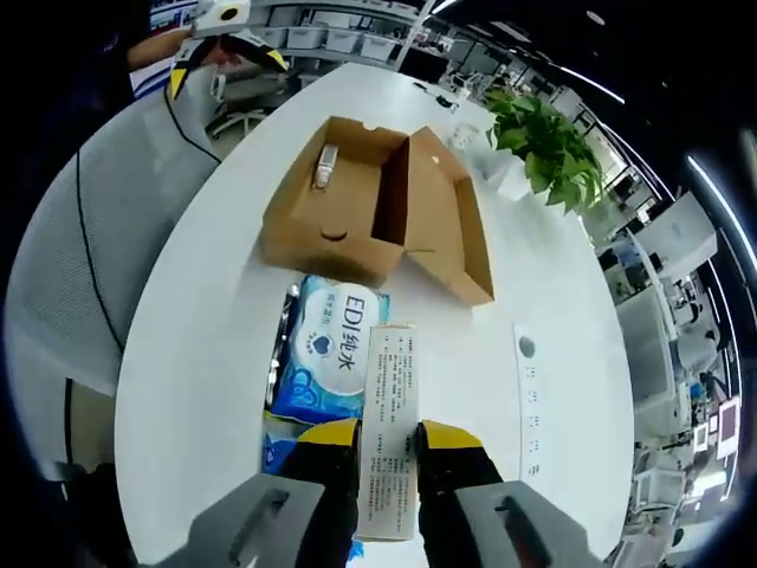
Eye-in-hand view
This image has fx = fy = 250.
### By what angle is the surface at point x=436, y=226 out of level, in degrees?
about 35 deg

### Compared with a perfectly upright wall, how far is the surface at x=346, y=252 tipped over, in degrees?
about 1 deg

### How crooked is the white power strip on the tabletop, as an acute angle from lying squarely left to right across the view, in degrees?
about 88 deg

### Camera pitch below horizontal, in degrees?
about 56 deg

